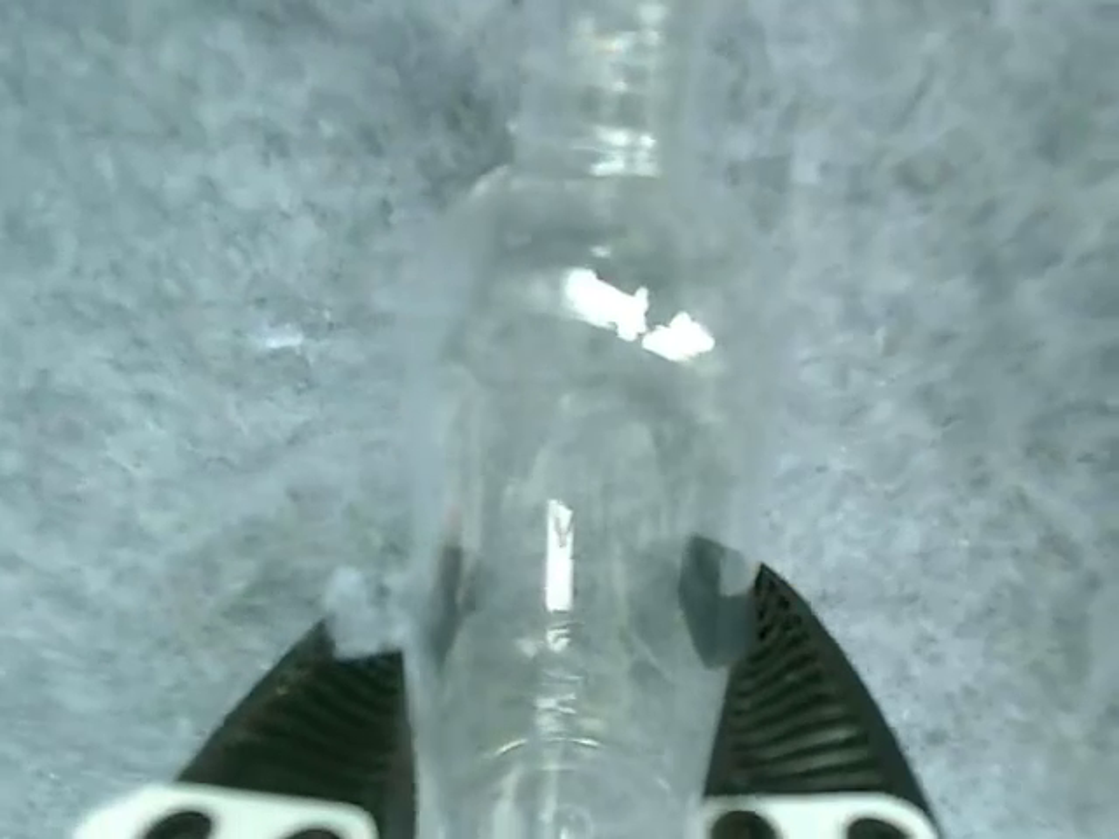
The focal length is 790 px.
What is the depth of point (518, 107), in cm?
9.6
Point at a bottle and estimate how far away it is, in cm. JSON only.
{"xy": [607, 362], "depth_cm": 10.1}
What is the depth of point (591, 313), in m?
0.099
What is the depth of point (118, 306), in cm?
10.7
